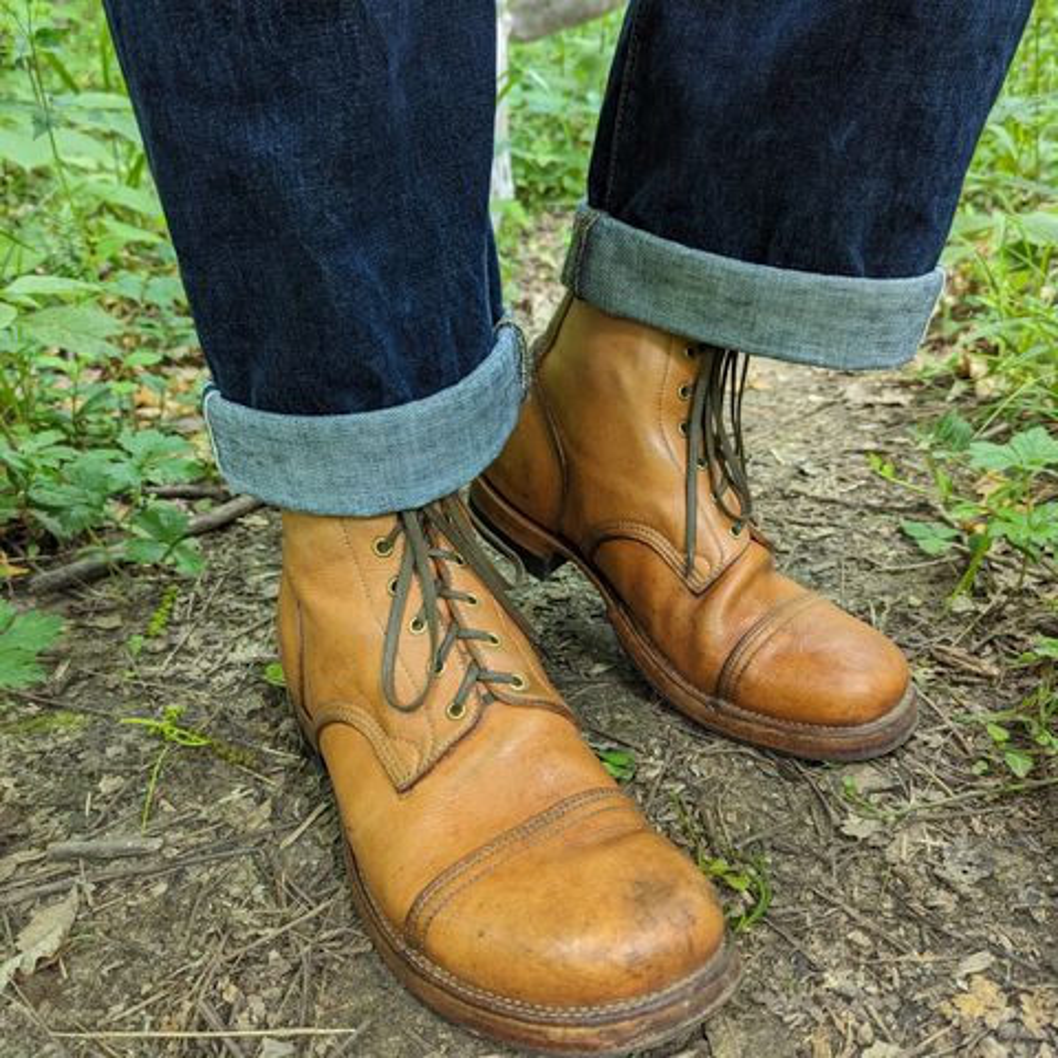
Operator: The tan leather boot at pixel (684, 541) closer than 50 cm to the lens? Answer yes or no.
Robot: No.
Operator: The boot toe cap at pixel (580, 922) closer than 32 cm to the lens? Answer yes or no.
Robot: No.
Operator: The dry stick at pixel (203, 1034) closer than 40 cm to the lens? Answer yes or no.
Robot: No.
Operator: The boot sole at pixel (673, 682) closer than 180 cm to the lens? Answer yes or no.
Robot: Yes.
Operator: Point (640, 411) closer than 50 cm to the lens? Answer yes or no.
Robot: No.
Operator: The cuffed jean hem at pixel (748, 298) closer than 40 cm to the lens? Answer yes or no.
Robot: No.
